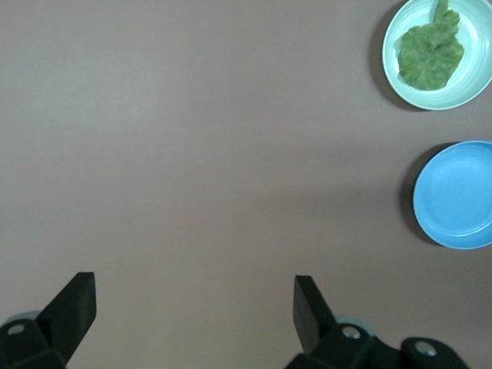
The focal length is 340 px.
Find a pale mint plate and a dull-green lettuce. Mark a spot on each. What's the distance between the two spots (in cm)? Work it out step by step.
Pale mint plate: at (471, 77), depth ≈ 57.6 cm
Dull-green lettuce: at (431, 51), depth ≈ 56.9 cm
Gap across the image ≈ 8.4 cm
Depth gap = 57.6 - 56.9 = 0.7 cm
Distance = √(gap across the image² + depth gap²) = √(8.4² + 0.7²) = 8.4 cm
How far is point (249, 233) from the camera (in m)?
0.632
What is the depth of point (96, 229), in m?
0.635
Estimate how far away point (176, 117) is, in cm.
60.5
